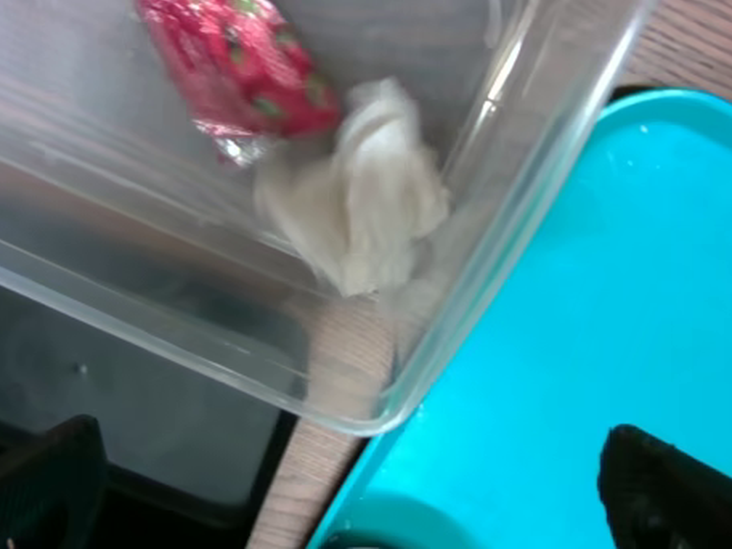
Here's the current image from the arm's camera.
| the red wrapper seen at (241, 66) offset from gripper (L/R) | 4.7 centimeters to the left |
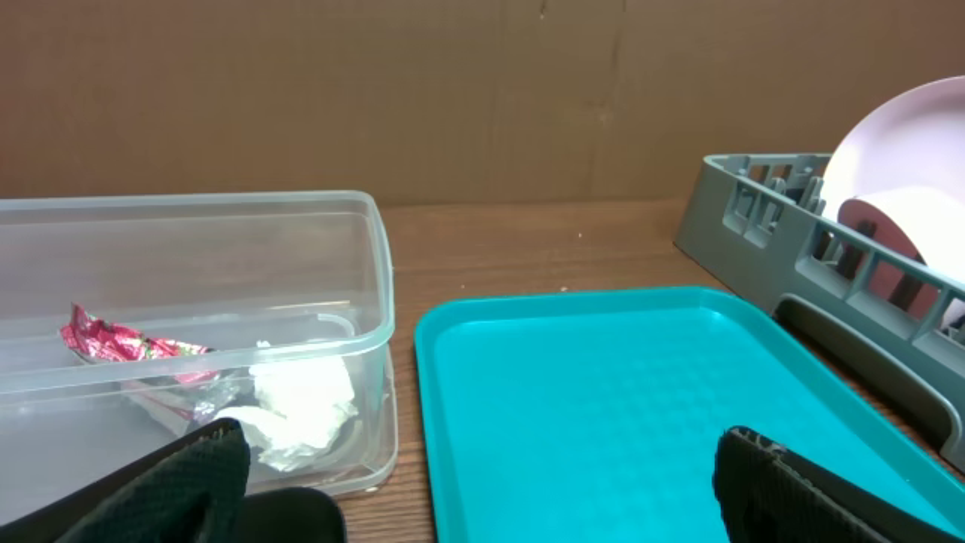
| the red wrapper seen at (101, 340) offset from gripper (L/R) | 24.4 centimeters to the left |
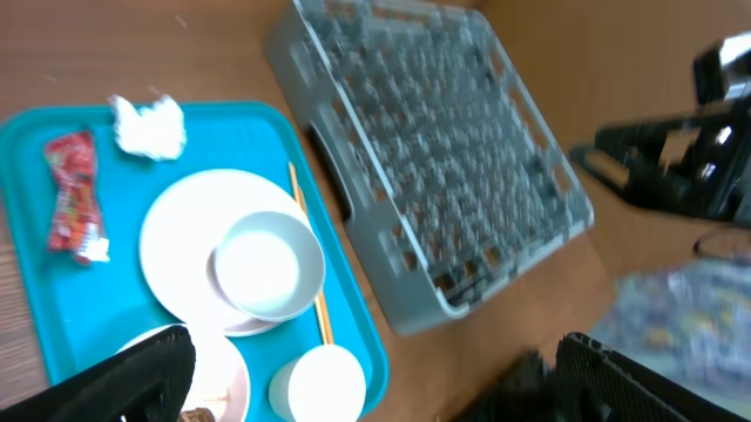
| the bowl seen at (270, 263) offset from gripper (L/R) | 12.4 centimeters to the left |
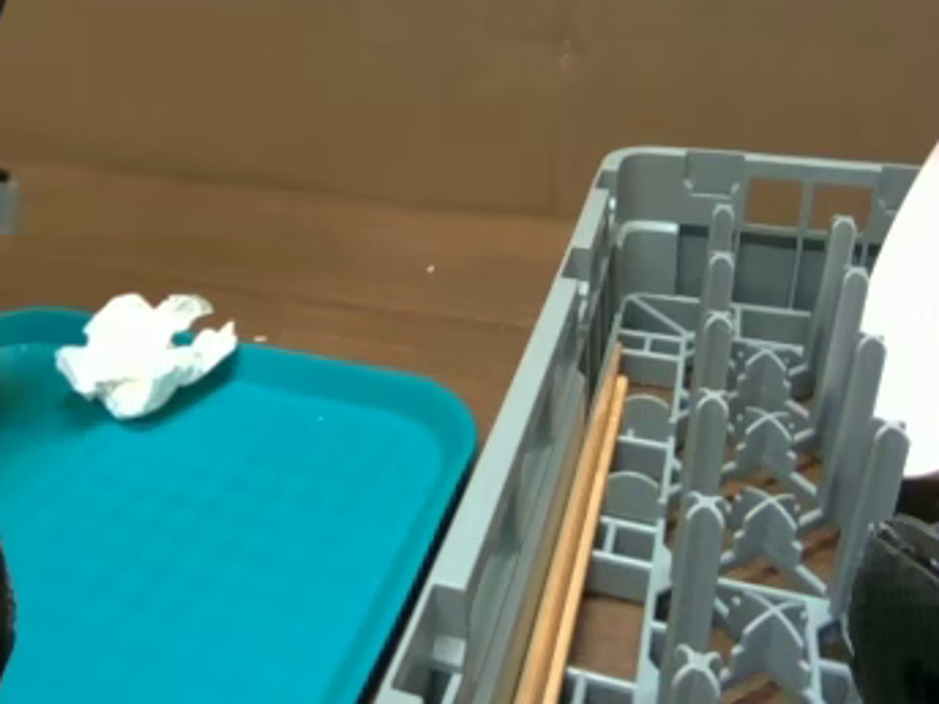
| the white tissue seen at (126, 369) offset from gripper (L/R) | 14.3 centimeters to the left |
